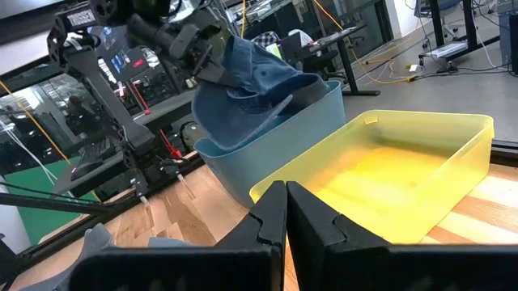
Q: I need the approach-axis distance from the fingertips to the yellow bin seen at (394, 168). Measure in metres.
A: approx. 0.256 metres
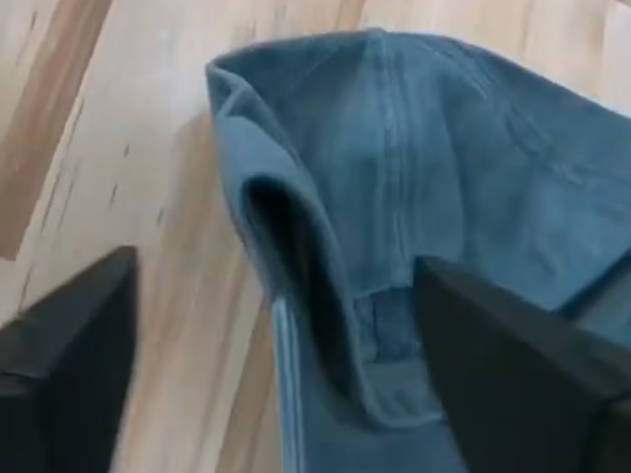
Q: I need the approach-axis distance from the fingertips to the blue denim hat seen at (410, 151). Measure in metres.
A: approx. 0.120 metres
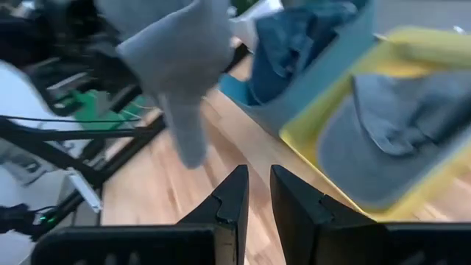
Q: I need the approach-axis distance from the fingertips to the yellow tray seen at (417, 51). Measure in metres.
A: approx. 0.291 metres
